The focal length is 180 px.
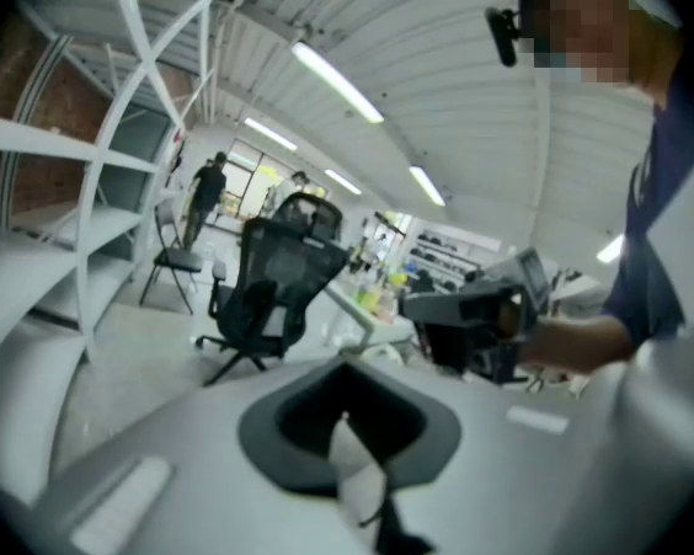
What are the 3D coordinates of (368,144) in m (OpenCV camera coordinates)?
(0.405, -2.392, 2.873)

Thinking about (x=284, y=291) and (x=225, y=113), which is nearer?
(x=284, y=291)

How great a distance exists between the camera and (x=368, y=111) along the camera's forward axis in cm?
157.7

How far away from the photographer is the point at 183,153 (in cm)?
219.7

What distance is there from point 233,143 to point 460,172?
5246mm

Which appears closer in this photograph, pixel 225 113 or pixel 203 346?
pixel 203 346

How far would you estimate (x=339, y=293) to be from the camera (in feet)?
3.436

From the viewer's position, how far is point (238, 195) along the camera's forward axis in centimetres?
423.6

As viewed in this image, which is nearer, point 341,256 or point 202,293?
point 341,256

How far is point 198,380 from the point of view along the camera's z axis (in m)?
0.809

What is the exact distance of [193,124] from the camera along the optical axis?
2.742 m

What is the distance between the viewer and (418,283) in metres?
4.087

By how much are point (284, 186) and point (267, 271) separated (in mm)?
2253

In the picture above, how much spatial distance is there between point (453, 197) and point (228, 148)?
553.2cm

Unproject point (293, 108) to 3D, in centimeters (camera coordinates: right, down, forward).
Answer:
(-92.1, -294.2, 244.4)

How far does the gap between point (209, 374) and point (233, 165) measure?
5115mm

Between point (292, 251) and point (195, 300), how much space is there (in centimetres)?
138.3

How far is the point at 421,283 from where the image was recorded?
4.039 metres

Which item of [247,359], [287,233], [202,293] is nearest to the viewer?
[287,233]

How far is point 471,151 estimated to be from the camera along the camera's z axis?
193.4 cm

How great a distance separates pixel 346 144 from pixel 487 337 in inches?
159.33

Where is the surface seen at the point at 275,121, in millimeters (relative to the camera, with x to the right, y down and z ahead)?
(-1322, -2887, 2633)

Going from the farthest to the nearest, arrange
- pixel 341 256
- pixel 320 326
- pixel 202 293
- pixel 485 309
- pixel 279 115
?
1. pixel 279 115
2. pixel 320 326
3. pixel 202 293
4. pixel 341 256
5. pixel 485 309
